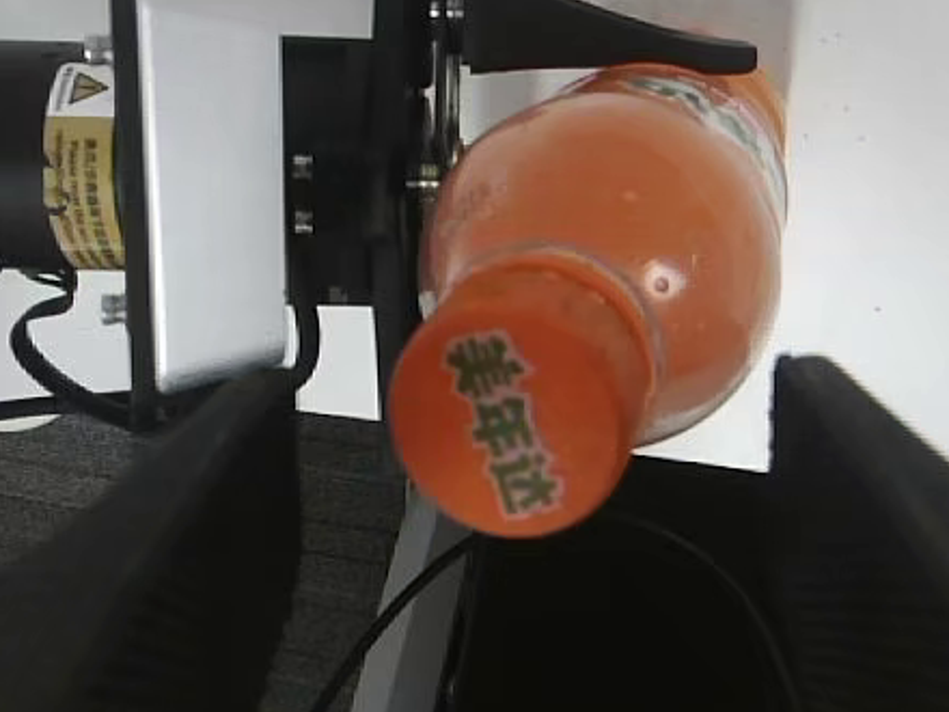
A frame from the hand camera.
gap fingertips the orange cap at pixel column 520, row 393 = 0.006 m
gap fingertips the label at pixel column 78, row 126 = 0.172 m
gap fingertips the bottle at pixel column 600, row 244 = 0.036 m
